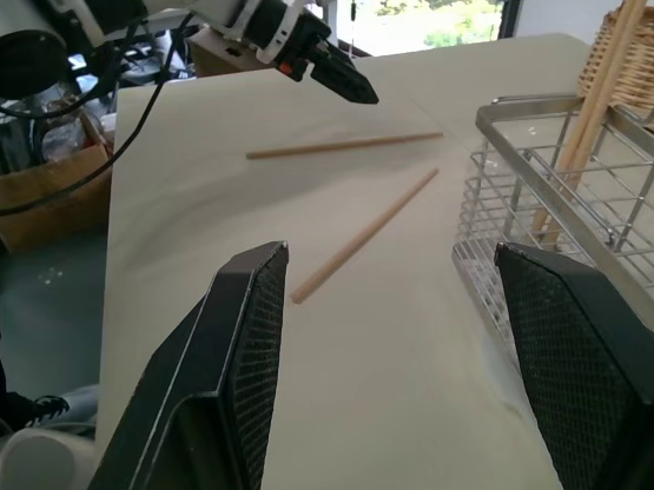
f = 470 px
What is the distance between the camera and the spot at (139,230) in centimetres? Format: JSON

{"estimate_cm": 43.2}

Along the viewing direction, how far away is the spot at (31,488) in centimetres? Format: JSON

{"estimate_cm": 37.0}

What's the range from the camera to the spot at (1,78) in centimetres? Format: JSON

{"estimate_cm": 31.0}

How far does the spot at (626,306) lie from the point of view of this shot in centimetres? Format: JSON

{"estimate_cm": 6.9}

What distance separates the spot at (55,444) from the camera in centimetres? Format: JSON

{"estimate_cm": 38.5}

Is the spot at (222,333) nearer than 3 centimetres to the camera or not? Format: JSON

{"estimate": false}

